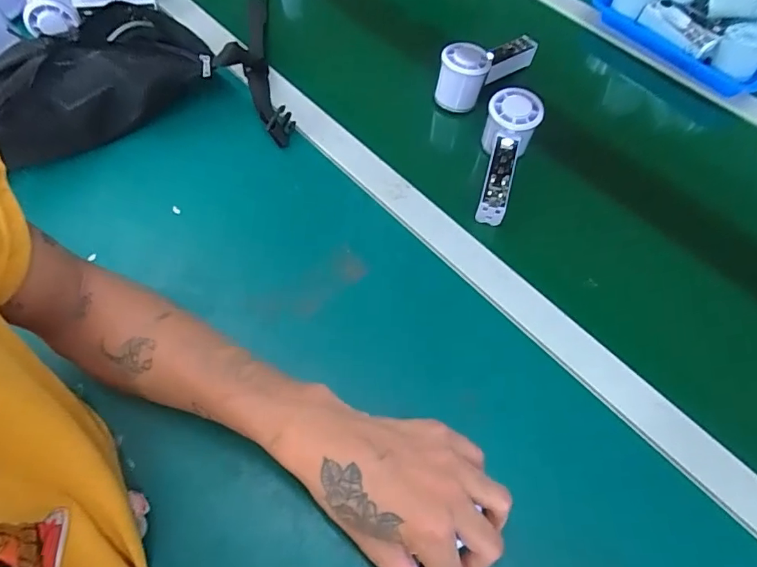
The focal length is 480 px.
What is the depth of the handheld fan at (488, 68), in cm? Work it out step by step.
Opposite edges: (437, 105), (528, 35)
True span ≈ 14.0 cm
Span in the image = √((528 − 437)² + (105 − 35)²) = 115 px
Depth = focal length × true span ÷ span in the image = 480 × 14.0 ÷ 115 = 58.4 cm
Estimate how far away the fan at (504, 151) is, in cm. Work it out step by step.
Opposite edges: (527, 89), (475, 220)
True span ≈ 15.1 cm
Span in the image = √((527 − 475)² + (220 − 89)²) = 141 px
Depth = focal length × true span ÷ span in the image = 480 × 15.1 ÷ 141 = 51.4 cm
